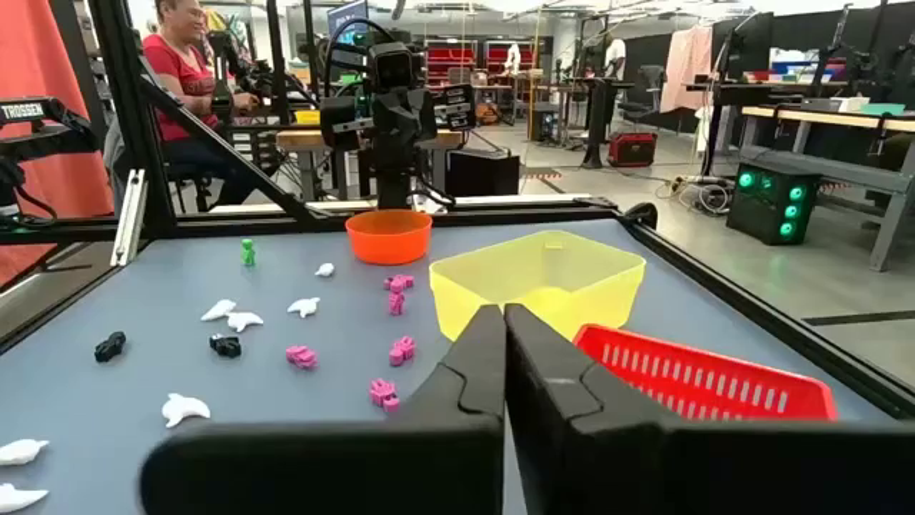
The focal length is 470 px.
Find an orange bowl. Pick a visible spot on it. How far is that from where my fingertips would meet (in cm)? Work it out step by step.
Where the fingertips would meet: pixel (500, 338), depth ≈ 10.9 cm
Orange bowl: pixel (373, 238), depth ≈ 58.7 cm
Ahead = object depth - fingertip depth = 58.7 - 10.9 = 47.8 cm
Right of the fingertips ≈ -11.3 cm
Down from the fingertips ≈ -4.4 cm
Distance = √(ahead² + right² + down²) = √(47.8² + (-11.3)² + (-4.4)²) = 49.3 cm
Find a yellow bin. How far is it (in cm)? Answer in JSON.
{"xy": [551, 271], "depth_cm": 51.8}
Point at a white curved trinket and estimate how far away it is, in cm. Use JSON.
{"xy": [182, 406], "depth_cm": 34.0}
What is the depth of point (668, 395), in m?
0.33
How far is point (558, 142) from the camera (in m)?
4.28
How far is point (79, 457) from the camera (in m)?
0.31
